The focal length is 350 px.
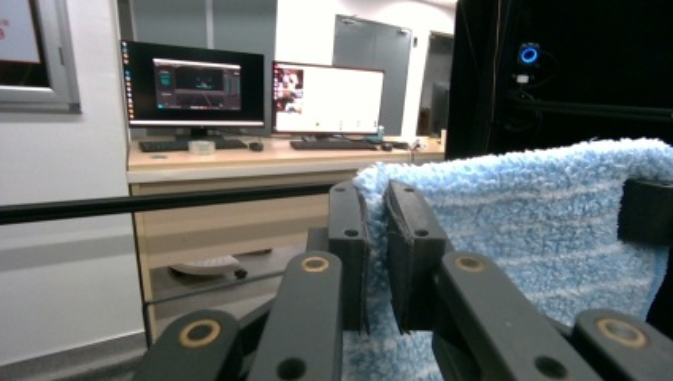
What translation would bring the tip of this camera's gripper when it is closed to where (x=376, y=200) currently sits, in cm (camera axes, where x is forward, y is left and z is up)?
(-0.7, -0.3, 0.4)

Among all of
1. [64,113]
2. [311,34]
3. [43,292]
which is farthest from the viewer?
[311,34]

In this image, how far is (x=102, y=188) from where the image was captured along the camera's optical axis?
1.12m

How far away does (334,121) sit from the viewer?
72.61 inches

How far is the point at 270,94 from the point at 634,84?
1.43 metres

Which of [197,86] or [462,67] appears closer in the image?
[462,67]

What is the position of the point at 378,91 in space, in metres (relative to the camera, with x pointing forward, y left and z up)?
(1.882, -0.227, 0.544)

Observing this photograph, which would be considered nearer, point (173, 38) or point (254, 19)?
point (173, 38)

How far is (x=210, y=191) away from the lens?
1025 mm

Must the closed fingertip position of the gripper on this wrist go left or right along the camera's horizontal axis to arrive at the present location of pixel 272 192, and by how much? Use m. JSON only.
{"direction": "left", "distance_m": 0.216}

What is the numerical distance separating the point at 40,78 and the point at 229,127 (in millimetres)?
770

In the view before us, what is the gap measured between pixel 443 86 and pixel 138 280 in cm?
216.9

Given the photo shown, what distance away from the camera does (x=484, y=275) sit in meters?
0.07

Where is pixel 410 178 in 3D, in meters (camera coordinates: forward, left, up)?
(0.116, -0.025, 0.004)

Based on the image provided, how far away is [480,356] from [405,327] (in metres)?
0.03

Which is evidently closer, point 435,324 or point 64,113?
point 435,324

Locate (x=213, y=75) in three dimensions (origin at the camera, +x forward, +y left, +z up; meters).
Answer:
(1.571, 0.565, 0.528)

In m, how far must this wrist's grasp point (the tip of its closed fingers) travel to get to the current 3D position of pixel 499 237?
0.05

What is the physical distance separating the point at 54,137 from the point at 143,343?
81.4cm

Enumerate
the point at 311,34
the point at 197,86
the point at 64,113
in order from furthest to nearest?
the point at 311,34 > the point at 197,86 > the point at 64,113

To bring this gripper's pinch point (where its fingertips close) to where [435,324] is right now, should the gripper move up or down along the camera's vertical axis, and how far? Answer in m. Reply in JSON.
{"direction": "down", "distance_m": 0.022}

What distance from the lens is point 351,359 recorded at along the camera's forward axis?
84mm

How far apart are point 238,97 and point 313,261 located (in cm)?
170.8

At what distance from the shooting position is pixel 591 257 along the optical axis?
12.9 centimetres

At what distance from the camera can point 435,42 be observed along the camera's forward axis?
5.40 meters

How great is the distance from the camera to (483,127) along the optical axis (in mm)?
1454

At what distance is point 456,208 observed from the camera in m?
0.12
